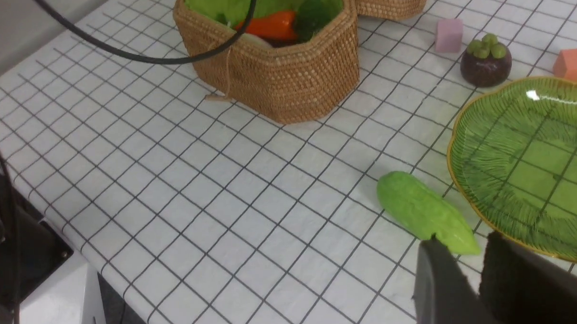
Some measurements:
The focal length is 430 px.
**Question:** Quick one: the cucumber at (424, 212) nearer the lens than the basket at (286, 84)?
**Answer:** yes

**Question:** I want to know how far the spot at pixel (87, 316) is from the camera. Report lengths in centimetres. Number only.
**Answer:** 53.7

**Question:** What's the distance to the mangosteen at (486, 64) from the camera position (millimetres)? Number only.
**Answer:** 562

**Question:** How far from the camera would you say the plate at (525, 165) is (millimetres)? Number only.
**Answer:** 515

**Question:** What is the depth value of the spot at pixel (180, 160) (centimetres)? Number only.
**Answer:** 61.5

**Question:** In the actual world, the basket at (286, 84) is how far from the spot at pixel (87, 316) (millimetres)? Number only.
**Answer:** 379

